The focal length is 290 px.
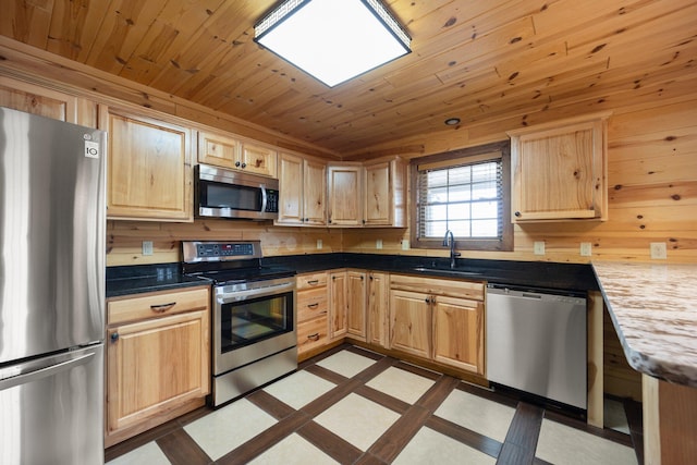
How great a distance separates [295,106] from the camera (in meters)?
2.56

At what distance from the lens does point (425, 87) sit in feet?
7.36

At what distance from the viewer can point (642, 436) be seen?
180 centimetres

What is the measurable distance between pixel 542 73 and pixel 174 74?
2600mm

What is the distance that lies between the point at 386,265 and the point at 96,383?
2.62 meters

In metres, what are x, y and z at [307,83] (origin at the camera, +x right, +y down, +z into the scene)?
(-0.30, -1.11, 2.17)

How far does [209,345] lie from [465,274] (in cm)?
206

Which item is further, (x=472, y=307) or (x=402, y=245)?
(x=402, y=245)

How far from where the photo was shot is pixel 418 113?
272 cm

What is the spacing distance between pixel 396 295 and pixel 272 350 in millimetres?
1232

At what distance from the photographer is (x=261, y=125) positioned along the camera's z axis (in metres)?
3.03

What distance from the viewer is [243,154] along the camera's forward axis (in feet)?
8.60

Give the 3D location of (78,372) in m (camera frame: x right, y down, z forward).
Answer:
(-1.32, 0.69, 1.43)

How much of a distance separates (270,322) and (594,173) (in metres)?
2.78

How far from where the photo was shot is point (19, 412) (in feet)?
4.14

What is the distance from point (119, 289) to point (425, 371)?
96.5 inches

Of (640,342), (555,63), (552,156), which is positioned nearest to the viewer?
(640,342)

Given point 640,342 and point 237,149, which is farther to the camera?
point 237,149

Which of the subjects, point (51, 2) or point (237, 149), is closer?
point (51, 2)

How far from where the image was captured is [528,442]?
5.76ft

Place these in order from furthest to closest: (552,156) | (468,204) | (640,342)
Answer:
(468,204) → (552,156) → (640,342)

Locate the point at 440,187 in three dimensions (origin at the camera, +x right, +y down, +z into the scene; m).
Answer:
(1.02, -0.49, 3.24)

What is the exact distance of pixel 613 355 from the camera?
7.48 ft
